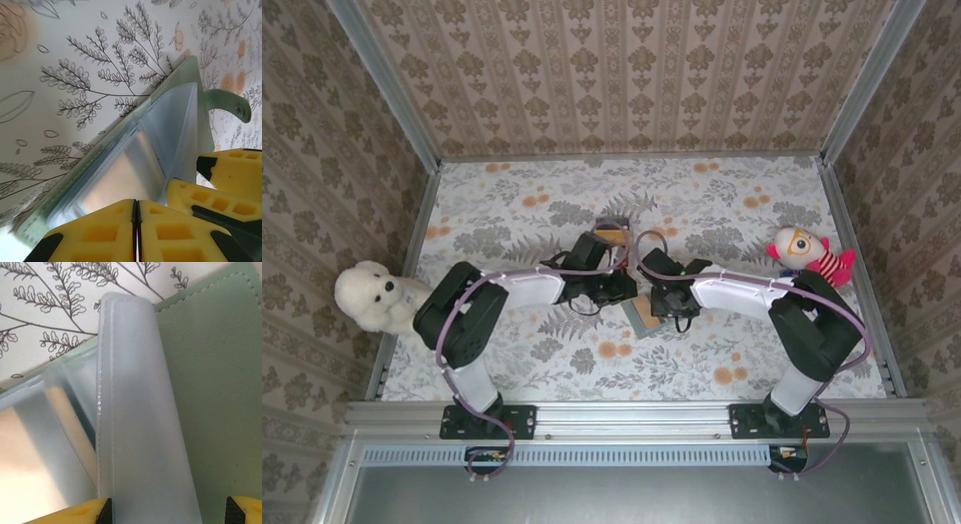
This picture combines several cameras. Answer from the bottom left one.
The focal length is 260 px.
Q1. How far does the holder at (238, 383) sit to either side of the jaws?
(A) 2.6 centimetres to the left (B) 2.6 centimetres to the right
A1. B

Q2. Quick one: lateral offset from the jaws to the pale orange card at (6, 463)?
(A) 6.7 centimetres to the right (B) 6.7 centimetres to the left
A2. B

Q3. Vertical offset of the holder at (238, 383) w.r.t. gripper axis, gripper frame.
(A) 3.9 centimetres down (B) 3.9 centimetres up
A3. B

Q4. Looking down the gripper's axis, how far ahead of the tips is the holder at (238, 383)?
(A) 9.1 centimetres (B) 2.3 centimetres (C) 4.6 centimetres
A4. B

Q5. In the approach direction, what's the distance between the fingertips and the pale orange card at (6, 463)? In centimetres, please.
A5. 1.7 centimetres

